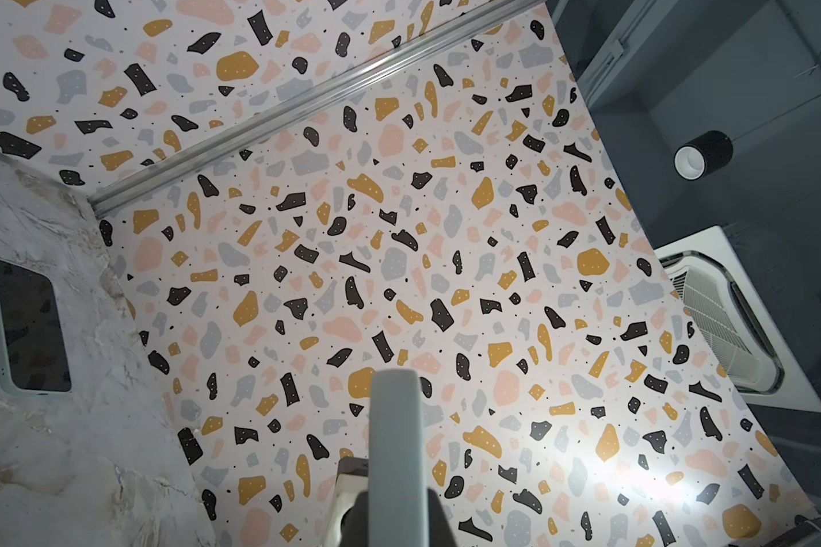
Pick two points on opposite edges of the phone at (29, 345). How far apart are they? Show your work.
Real size ≈ 14.8 cm
Endpoints: (17, 265), (37, 394)
Apparent size = √((37 − 17)² + (394 − 265)²) = 131 px
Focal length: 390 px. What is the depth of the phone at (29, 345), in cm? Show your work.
Distance from the camera = focal length × real size / apparent size = 390 × 14.8 / 131 = 44.1 cm
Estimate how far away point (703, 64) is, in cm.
243.5
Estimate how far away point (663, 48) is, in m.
2.466
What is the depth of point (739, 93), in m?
2.308
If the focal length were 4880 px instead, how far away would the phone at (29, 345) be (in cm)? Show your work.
Distance from the camera = focal length × real size / apparent size = 4880 × 14.8 / 131 = 551.3 cm
